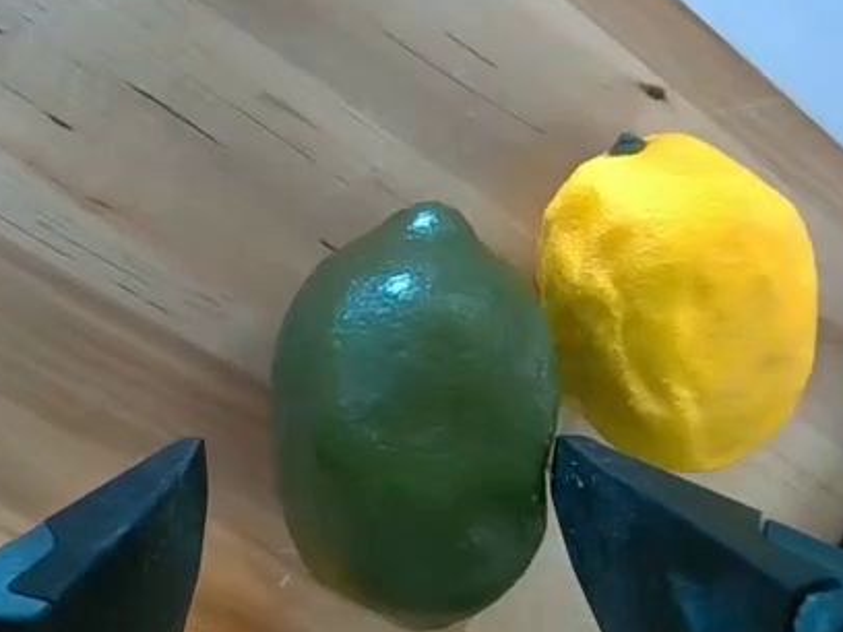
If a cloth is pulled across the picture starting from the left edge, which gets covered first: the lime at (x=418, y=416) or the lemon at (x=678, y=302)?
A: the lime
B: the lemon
A
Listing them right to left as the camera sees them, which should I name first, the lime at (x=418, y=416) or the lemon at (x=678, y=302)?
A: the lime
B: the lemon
B
